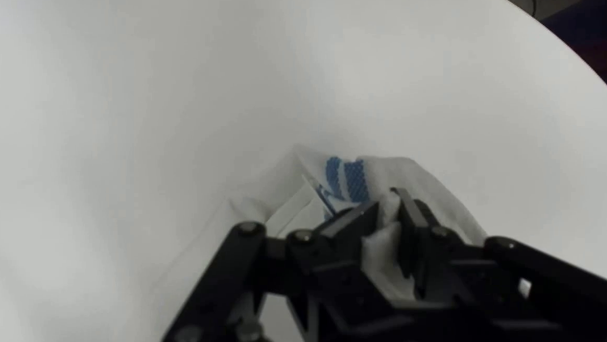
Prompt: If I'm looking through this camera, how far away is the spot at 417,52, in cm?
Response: 29.6 cm

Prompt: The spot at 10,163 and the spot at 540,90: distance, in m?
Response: 0.393 m

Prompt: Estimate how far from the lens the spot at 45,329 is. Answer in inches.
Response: 9.7 in

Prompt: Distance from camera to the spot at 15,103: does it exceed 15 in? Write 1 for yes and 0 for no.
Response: 0

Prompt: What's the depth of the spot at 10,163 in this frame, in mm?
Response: 239 mm

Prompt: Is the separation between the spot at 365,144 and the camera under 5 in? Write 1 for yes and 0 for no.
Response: 0

